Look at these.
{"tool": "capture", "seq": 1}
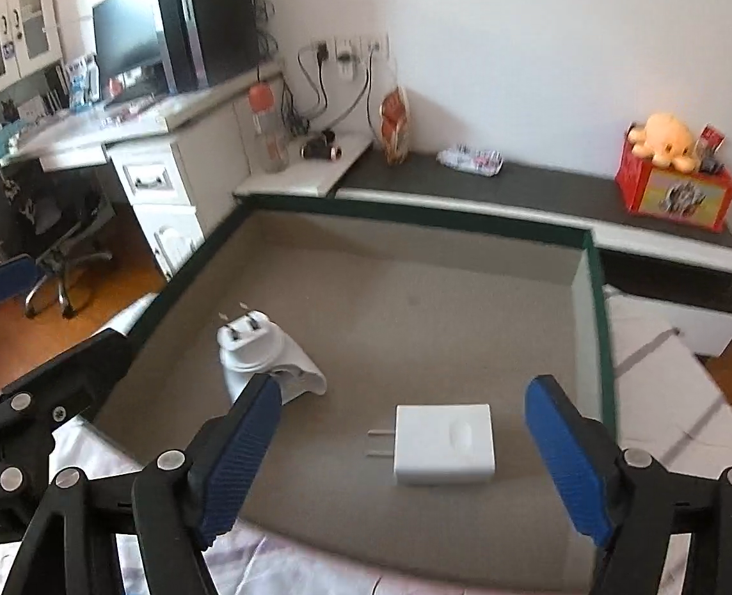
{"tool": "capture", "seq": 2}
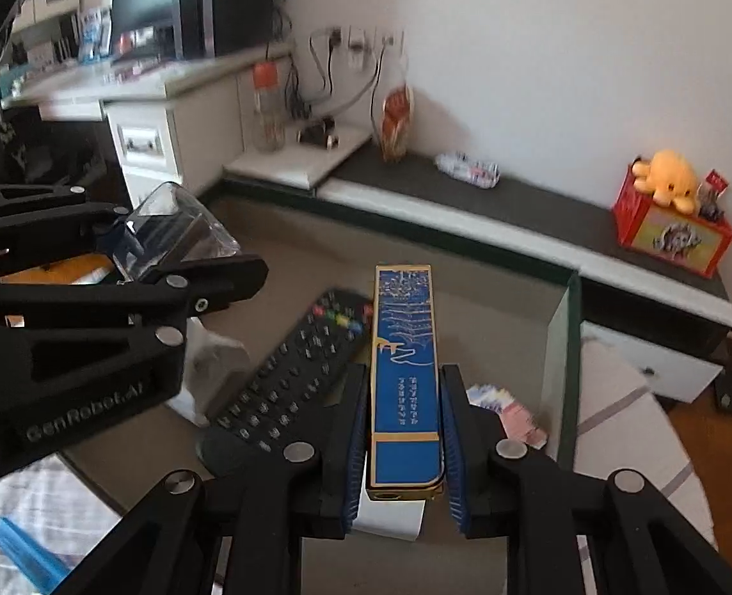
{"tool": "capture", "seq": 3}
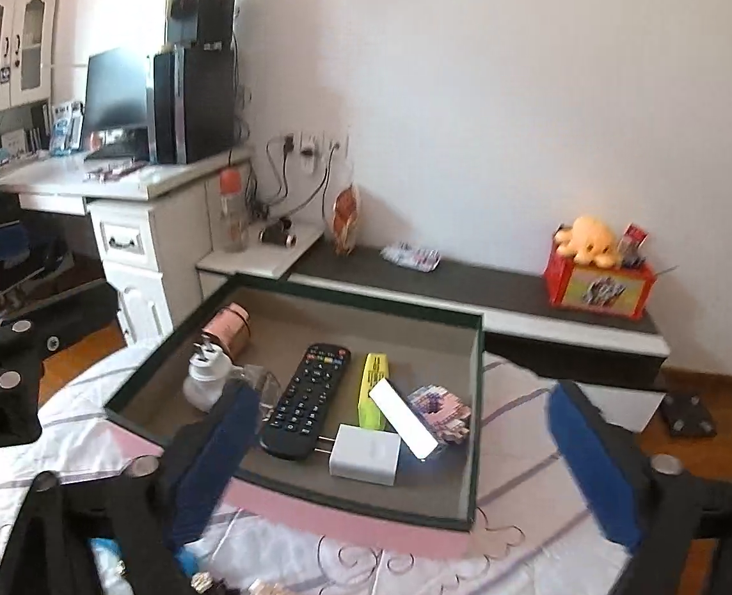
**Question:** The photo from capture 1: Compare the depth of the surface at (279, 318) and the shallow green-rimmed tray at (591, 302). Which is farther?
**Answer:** The surface at (279, 318).

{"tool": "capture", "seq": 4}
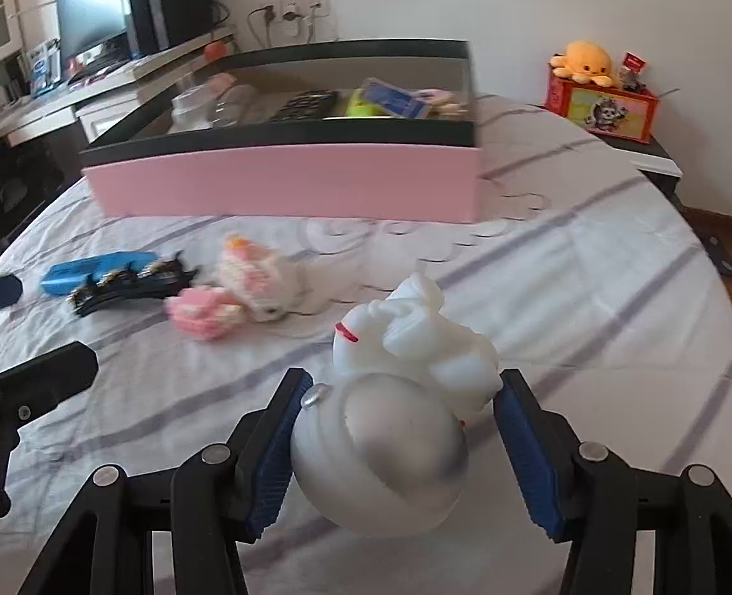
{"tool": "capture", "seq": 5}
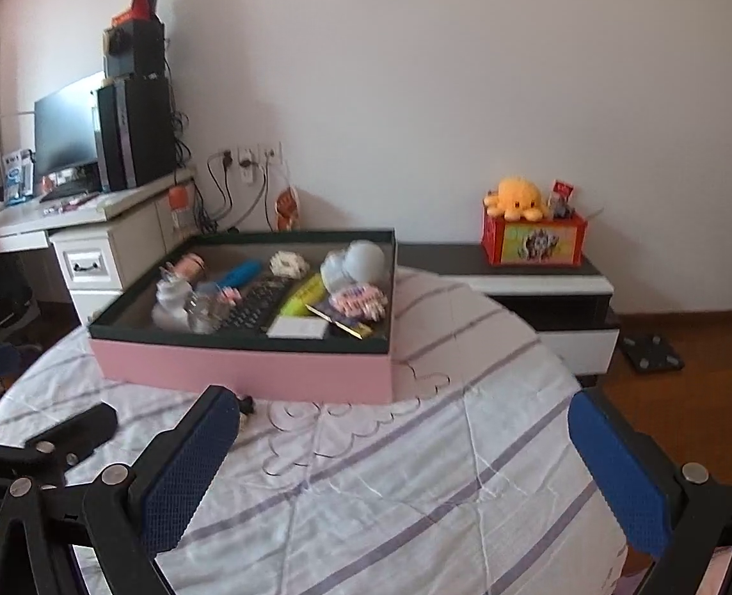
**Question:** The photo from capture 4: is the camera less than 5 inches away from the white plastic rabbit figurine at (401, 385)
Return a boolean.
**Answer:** True

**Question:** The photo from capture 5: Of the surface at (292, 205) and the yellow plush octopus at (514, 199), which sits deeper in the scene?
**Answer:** The surface at (292, 205).

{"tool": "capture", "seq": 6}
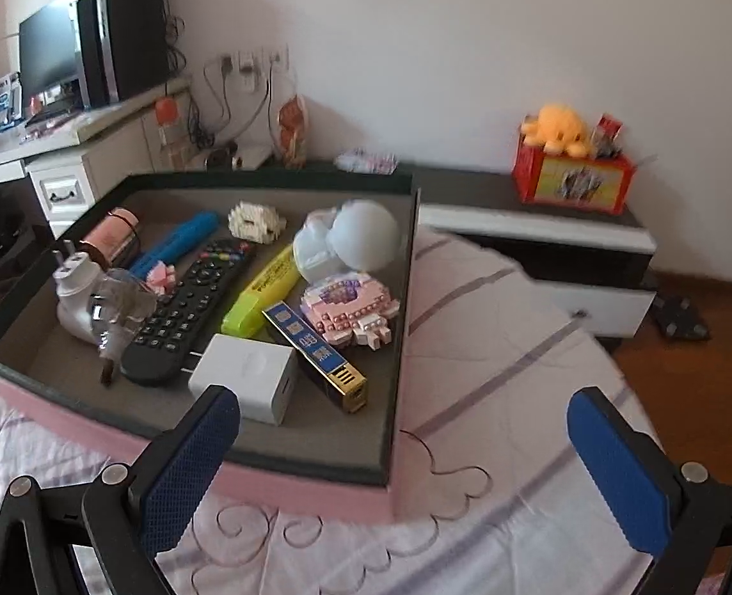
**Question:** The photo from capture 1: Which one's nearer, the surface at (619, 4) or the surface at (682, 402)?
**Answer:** The surface at (682, 402).

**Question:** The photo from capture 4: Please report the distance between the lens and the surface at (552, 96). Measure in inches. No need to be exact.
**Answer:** 40 inches.

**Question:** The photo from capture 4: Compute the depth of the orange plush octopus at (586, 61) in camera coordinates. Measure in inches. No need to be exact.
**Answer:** 32 inches.

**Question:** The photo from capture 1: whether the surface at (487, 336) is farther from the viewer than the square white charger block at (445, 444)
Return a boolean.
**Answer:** True

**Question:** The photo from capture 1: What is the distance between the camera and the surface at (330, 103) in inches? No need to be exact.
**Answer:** 46 inches.

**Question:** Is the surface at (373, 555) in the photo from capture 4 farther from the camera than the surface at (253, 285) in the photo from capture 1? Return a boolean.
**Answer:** False

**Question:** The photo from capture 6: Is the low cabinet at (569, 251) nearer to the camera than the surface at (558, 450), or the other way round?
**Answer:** The surface at (558, 450).

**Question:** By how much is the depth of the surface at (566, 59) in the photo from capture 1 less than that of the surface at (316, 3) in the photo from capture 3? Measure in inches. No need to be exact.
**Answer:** 8 inches.

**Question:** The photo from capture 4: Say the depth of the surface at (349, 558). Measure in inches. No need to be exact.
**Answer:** 4 inches.

